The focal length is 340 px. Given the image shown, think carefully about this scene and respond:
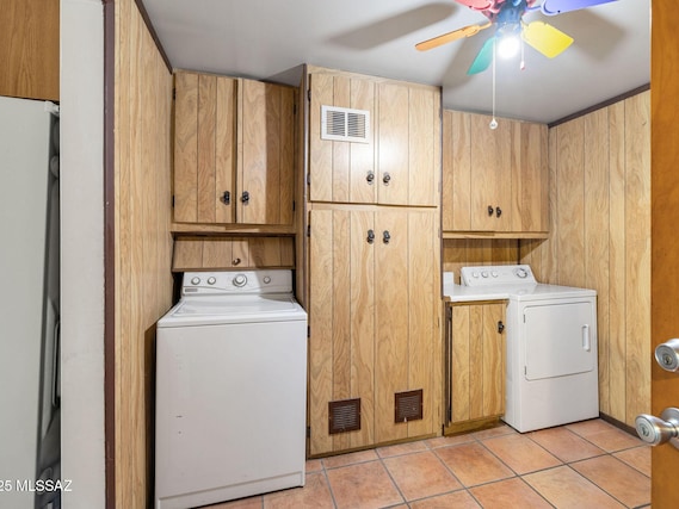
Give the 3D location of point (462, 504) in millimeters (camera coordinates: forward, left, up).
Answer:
(1657, -613, -1246)

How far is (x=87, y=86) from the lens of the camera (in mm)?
1151

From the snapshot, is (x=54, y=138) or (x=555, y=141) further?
(x=555, y=141)

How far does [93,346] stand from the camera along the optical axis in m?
1.17

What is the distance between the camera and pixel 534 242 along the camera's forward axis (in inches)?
118

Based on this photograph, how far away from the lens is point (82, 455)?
1.17m

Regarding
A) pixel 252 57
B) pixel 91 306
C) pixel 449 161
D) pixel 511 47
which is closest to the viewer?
pixel 91 306

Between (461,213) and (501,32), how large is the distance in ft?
4.42

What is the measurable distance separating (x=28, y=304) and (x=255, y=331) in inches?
34.4

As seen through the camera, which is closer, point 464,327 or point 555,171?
point 464,327

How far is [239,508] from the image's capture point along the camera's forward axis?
66.2 inches

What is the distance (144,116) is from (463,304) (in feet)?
6.89

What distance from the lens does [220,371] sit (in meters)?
1.69

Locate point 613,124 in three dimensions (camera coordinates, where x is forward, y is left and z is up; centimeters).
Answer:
(234, -196, 93)

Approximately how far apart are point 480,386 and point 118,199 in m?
2.34

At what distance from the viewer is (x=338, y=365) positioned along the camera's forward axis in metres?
2.04

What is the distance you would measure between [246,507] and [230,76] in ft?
7.97

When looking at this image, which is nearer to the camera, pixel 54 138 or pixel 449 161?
pixel 54 138

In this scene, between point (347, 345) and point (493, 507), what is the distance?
1.07 m

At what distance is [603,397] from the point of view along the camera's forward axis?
96.0 inches

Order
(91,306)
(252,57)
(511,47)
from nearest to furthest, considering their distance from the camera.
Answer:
(91,306) < (511,47) < (252,57)

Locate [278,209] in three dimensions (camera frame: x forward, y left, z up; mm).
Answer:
(2224, 396, 297)

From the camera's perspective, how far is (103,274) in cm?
118
